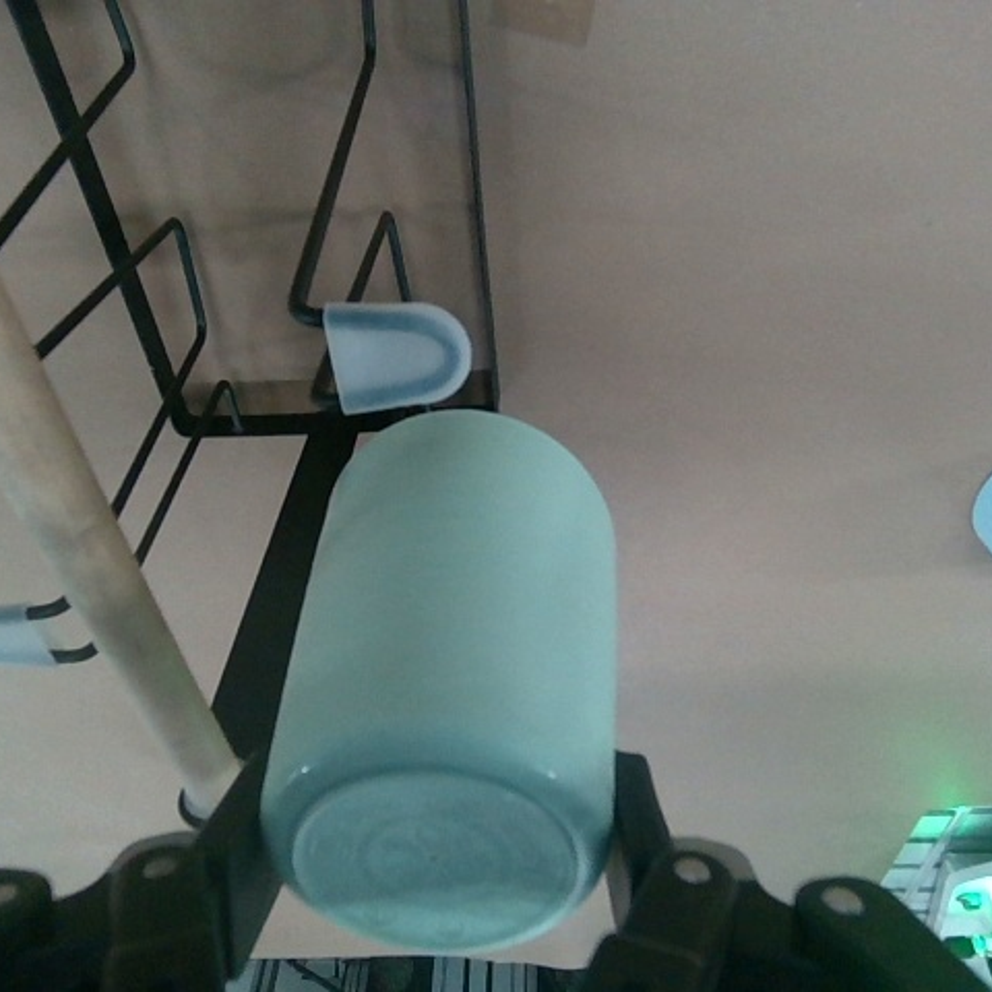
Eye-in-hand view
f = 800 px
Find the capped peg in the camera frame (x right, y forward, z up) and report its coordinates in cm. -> (-1.9, 13.9, 2.5)
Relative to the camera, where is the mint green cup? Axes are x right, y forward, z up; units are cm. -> (-0.9, 12.8, -2.6)
